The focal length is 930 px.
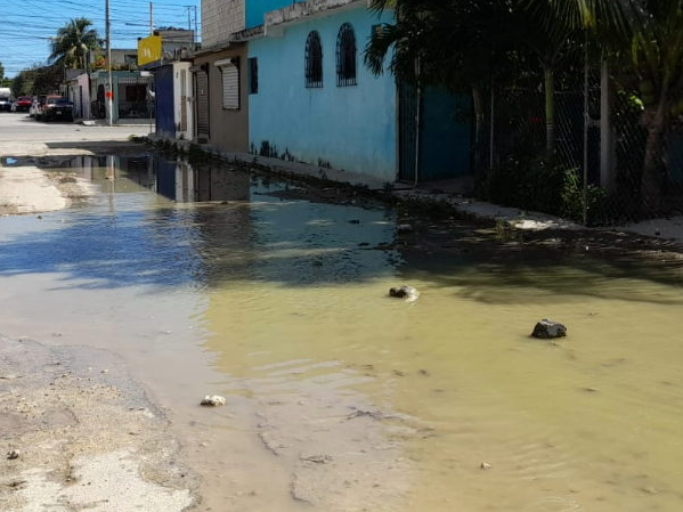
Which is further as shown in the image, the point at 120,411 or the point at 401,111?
the point at 401,111

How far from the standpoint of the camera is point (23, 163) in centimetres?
2389

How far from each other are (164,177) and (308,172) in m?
3.41

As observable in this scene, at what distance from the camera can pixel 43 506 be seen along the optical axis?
3788 mm

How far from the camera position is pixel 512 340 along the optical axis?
6.47 metres

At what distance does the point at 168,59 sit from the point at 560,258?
26.4 meters

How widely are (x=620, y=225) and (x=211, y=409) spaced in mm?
7209

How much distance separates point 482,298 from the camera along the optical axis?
7790 mm

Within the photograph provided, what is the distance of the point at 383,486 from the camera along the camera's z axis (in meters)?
4.09

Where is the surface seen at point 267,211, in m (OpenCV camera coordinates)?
(-1.11, -0.67, 13.87)

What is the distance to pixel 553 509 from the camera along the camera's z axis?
3882 millimetres

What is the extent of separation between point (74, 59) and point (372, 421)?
254 ft

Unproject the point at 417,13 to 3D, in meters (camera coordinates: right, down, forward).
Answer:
(1.06, -3.40, 12.92)

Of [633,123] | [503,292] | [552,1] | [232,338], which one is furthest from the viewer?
[633,123]

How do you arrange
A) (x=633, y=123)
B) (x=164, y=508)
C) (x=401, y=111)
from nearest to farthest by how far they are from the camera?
1. (x=164, y=508)
2. (x=633, y=123)
3. (x=401, y=111)

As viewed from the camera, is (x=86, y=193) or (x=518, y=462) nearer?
(x=518, y=462)

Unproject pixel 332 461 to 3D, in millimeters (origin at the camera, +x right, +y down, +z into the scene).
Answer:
(-46, 950, 4373)

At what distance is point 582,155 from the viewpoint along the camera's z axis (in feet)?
41.5

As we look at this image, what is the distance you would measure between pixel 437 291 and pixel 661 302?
5.87 feet

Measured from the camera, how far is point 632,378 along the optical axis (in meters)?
5.60

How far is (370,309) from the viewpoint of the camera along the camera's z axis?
7.40 m

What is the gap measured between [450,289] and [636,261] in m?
2.25

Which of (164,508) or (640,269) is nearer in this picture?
(164,508)
